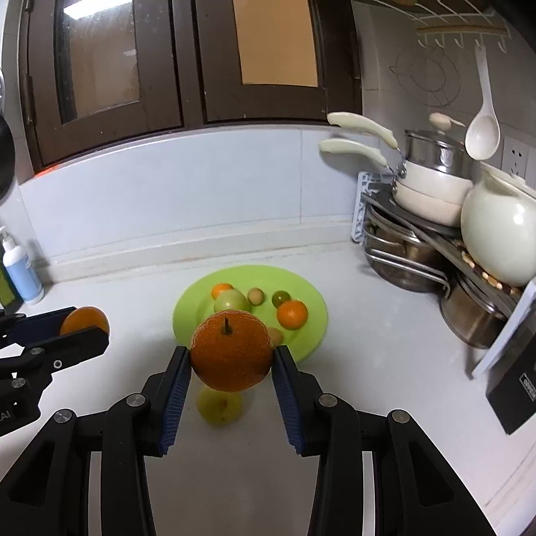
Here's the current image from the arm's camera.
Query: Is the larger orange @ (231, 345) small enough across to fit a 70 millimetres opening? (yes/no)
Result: Yes.
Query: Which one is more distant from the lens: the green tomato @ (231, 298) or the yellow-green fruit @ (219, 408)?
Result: The green tomato.
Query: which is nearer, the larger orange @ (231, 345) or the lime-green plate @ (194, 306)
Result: The larger orange.
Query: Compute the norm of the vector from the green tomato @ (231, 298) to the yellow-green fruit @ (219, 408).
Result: 15.6 centimetres.
